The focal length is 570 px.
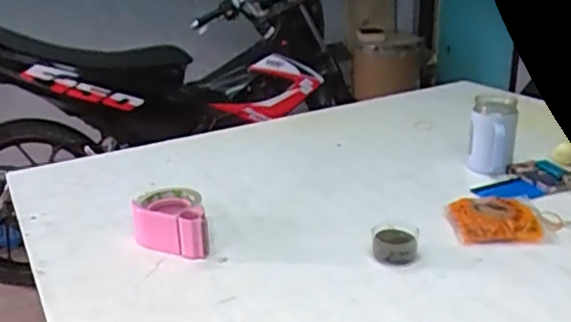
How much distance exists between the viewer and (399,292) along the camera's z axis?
27.96 inches

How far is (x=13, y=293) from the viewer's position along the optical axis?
2.03 meters

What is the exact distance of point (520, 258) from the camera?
780mm

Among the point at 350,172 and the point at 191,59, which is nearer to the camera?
the point at 350,172

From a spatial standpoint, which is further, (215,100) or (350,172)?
(215,100)

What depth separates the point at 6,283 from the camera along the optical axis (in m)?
2.06

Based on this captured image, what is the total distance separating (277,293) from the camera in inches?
28.29

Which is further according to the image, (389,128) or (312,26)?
(312,26)

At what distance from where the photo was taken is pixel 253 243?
835 mm

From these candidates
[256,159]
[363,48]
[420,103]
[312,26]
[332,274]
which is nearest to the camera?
[332,274]

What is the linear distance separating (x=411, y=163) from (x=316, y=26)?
119.0cm

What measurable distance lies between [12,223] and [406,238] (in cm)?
180.0

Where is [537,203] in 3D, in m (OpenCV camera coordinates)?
(0.395, 0.067, 0.901)

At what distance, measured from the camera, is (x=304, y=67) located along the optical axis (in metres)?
2.02

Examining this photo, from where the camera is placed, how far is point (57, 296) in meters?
0.76

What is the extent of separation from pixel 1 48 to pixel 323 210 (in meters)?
1.82

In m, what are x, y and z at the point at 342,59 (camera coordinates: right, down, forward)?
(0.218, -0.388, 2.205)

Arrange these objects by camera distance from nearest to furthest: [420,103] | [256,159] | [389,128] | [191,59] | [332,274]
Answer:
[332,274] < [256,159] < [389,128] < [420,103] < [191,59]

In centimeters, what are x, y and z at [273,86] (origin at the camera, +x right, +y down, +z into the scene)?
(-3.9, -25.3, 194.2)

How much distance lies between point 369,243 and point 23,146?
169.4 cm

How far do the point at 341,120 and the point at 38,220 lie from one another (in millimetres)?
672

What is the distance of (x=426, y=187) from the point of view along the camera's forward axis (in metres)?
1.02

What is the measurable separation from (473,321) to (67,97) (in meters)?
1.59
